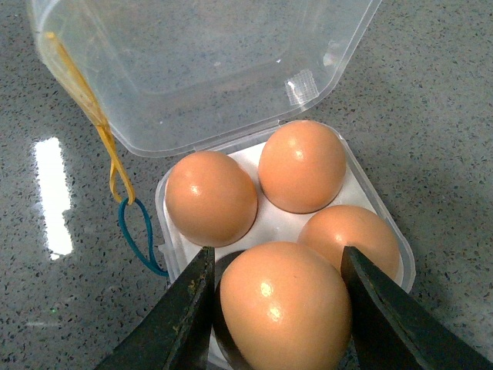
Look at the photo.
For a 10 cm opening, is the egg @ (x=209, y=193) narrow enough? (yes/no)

yes

